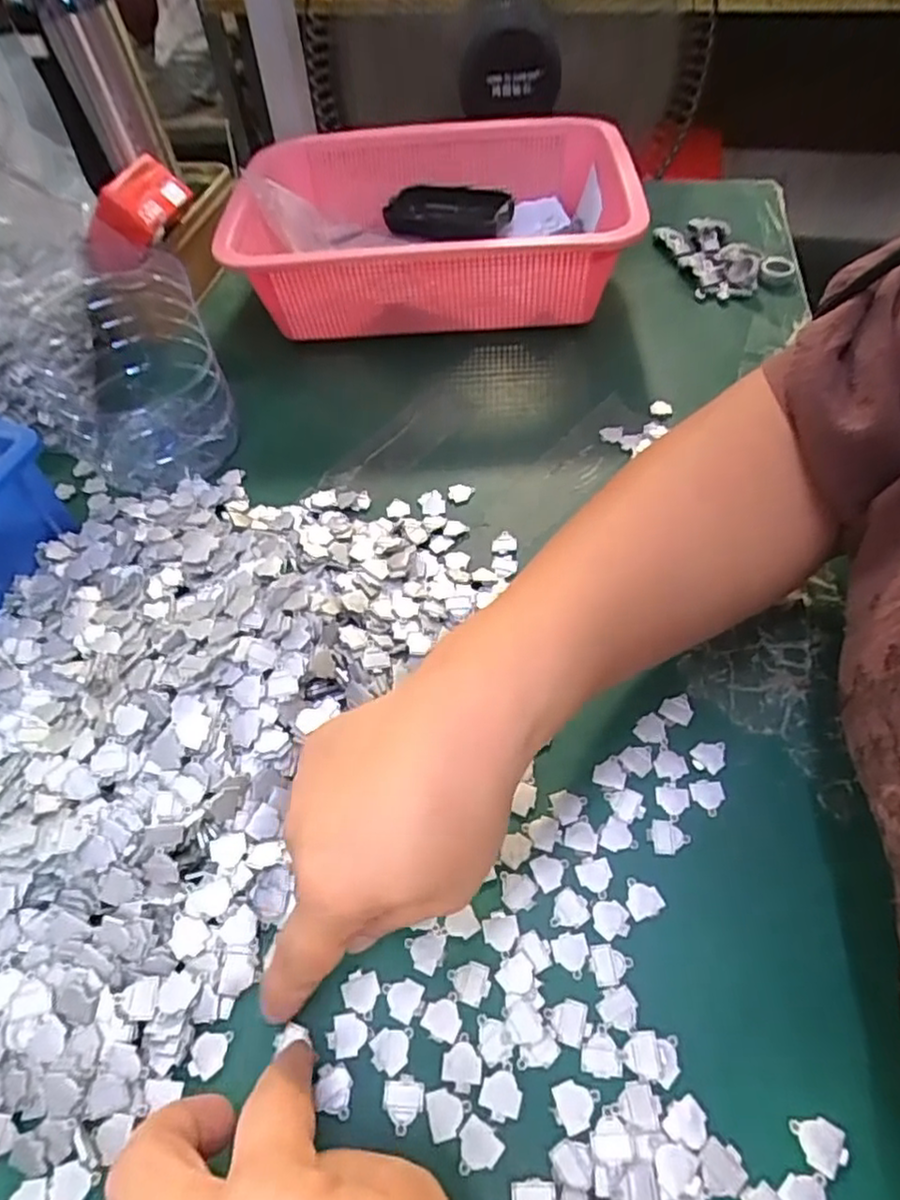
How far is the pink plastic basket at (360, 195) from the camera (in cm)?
54.6
